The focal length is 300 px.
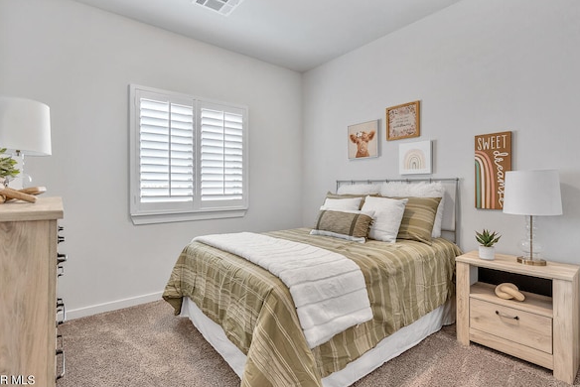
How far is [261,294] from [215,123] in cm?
242

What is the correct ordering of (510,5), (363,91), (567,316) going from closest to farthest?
(567,316) → (510,5) → (363,91)

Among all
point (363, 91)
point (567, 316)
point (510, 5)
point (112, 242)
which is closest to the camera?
point (567, 316)

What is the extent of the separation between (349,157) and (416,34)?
4.76ft

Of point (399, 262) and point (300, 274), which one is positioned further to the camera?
point (399, 262)

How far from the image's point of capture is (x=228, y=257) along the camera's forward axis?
2050 millimetres

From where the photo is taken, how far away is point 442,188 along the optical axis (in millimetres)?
2766

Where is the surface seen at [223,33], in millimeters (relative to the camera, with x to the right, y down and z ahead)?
(-714, -1731, 3145)

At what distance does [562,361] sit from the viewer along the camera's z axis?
1.88m

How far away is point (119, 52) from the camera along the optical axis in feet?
9.26

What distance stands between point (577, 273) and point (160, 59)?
3918 millimetres

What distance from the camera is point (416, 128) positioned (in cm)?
300

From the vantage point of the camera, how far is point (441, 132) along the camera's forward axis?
9.31 ft

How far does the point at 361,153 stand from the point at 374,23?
1359 mm

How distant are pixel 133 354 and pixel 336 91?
11.3ft

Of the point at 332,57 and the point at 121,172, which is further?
the point at 332,57

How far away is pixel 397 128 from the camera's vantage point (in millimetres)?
3159

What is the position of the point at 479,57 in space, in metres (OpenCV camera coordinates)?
(1.63, -1.18, 2.58)

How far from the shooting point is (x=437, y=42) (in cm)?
284

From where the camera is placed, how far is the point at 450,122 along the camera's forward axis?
2.77 metres

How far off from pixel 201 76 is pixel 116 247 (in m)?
2.04

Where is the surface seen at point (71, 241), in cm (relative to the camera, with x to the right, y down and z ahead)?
(-196, 43, 261)

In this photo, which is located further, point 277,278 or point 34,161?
point 34,161
